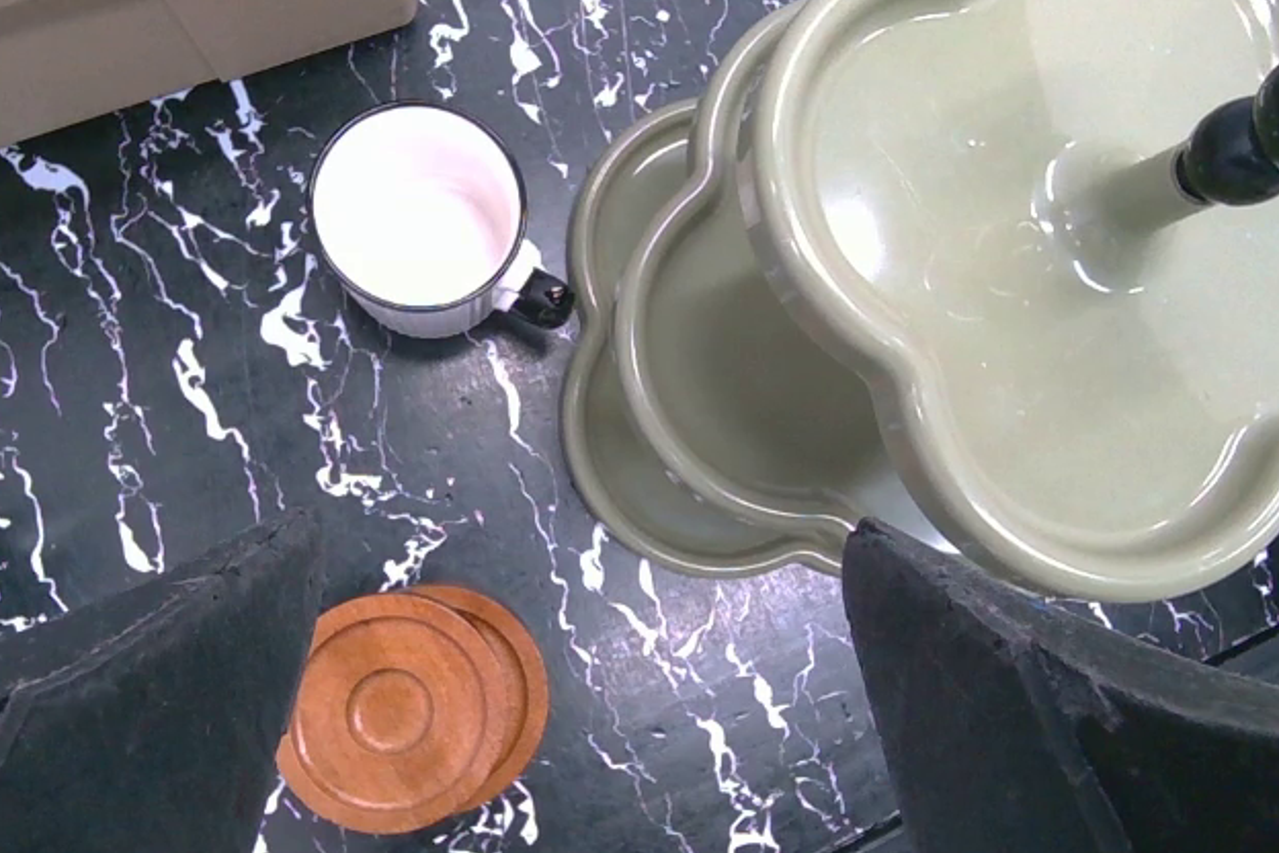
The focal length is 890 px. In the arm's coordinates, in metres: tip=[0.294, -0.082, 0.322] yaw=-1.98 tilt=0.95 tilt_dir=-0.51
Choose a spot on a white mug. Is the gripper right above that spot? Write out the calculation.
White mug: pixel (419, 183)
Where the gripper would land: (499, 490)
Offset right in the picture ≈ -0.038 m
Offset up in the picture ≈ 0.126 m
Picture right, in the arm's axes = (cos(yaw), sin(yaw)) = (cos(-1.98), sin(-1.98)) = (-0.398, -0.917)
Picture up, in the arm's axes = (-sin(yaw), cos(yaw)) = (0.917, -0.398)
Move = offset right * picture right + offset up * picture up = -0.038 * (-0.398, -0.917) + 0.126 * (0.917, -0.398) = (0.131, -0.015) m
Goal = tip + move = (0.294, -0.082) + (0.131, -0.015) = (0.425, -0.097) m
Length of the move = sqrt(0.131^2 + (-0.015)^2) = 0.132 m
Lined up (within 0.02 m)? 0.132 >= 0.02, so no
